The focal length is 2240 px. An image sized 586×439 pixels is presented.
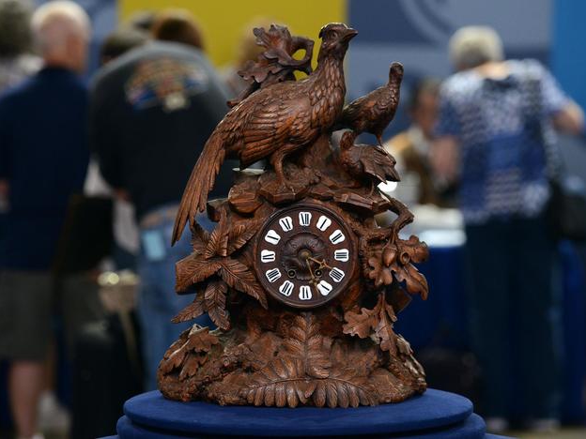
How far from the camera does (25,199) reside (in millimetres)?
9558

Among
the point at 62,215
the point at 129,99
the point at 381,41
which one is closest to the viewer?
the point at 129,99

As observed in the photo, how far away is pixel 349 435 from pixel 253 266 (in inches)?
24.8

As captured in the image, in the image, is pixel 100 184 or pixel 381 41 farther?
pixel 381 41

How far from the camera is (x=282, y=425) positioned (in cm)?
431

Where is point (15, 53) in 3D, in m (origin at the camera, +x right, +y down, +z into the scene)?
(-1.31, -0.78, 10.54)

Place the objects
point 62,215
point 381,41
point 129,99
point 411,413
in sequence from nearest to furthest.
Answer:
point 411,413 → point 129,99 → point 62,215 → point 381,41

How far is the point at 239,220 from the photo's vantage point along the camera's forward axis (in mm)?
4830

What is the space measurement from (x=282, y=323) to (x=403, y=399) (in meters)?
0.32

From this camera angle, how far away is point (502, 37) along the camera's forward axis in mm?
13699

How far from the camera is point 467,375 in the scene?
10174 mm

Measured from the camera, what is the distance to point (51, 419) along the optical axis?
10.9 meters

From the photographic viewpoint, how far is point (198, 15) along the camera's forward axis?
13411 mm

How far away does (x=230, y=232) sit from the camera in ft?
15.8

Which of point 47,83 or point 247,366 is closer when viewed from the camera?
point 247,366

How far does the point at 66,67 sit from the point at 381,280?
16.7 feet

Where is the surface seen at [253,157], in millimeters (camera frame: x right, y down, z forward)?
(-86, -135, 4839)

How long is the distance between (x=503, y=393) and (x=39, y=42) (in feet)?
8.96

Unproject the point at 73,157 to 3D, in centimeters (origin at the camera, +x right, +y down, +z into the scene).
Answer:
(-95, -27, 964)

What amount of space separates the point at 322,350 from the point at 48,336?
5127mm

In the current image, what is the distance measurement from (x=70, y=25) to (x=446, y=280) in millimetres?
2171

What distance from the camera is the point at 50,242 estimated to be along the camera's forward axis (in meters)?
9.58

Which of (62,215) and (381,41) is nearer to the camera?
(62,215)
